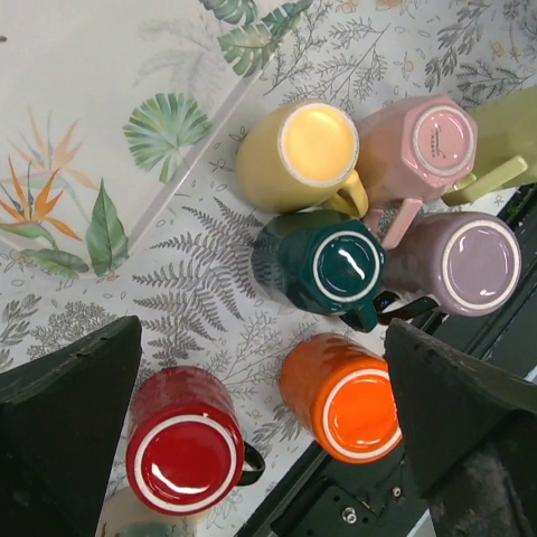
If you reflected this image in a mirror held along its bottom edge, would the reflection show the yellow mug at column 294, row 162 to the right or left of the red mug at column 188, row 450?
Right
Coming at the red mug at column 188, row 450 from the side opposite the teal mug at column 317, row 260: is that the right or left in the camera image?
Left
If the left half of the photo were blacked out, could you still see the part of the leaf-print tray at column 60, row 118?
No
